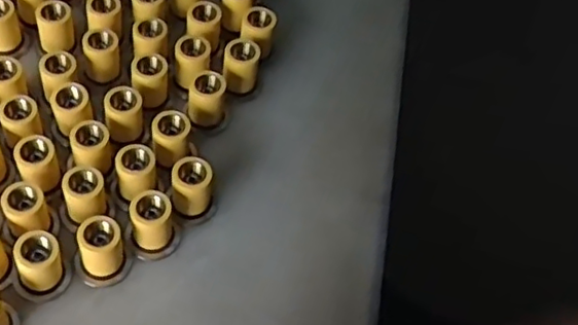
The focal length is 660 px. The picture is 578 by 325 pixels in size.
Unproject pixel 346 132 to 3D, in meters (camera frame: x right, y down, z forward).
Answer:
(0.034, -0.019, 0.436)

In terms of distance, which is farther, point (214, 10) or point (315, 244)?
point (214, 10)

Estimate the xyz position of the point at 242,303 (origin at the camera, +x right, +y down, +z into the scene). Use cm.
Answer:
(-2.7, 7.6, 35.3)

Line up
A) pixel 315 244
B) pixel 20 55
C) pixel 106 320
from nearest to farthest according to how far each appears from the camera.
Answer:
pixel 106 320 < pixel 315 244 < pixel 20 55

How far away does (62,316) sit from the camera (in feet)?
1.077

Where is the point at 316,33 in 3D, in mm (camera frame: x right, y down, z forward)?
(16, -91, 476)

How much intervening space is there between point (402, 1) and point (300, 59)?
135 mm

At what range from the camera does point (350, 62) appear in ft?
1.565

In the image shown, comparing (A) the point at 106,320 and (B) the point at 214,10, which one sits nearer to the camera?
(A) the point at 106,320

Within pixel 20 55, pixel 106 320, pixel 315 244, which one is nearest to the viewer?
pixel 106 320

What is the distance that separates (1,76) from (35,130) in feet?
0.143

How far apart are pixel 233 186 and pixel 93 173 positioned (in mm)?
87

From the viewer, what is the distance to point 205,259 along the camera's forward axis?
36.3 centimetres

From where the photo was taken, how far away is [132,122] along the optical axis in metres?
0.379

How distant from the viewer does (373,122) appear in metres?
0.448

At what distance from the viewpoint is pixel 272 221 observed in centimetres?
38.6

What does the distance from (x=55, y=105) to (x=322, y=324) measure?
19.4cm

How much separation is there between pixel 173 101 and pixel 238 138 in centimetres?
5.2

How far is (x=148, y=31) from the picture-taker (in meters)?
0.420

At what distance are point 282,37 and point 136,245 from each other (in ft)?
0.619

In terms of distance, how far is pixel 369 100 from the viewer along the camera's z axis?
458mm

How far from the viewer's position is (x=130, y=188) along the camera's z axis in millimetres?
358

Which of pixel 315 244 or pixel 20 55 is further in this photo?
pixel 20 55
